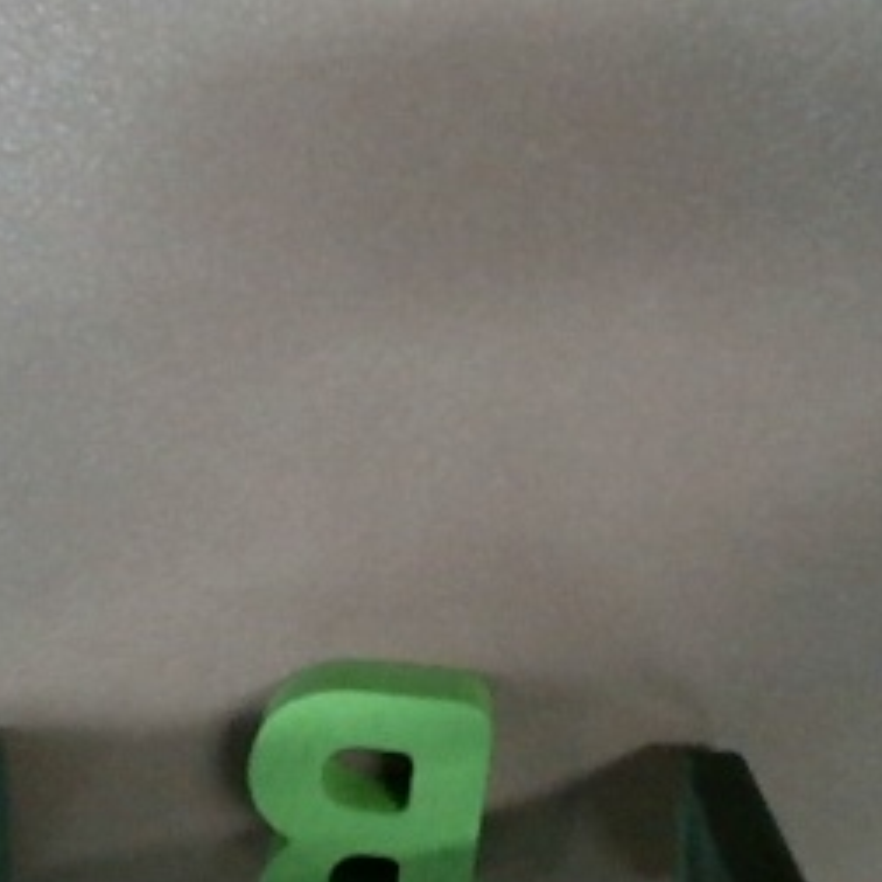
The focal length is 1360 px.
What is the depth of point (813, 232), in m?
0.14
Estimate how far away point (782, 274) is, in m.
0.14
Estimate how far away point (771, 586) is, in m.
0.14
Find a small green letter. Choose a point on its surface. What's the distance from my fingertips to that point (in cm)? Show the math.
Where the fingertips would meet: pixel (339, 832), depth ≈ 16.4 cm
Small green letter: pixel (369, 757), depth ≈ 14.4 cm
Forward = object depth − fingertip depth = 14.4 − 16.4 = -2.0 cm
Right of the fingertips ≈ 0.4 cm
Down from the fingertips ≈ -1.6 cm
Straight-line distance = √(forward² + right² + down²) = √((-2.0)² + 0.4² + (-1.6)²) = 2.6 cm
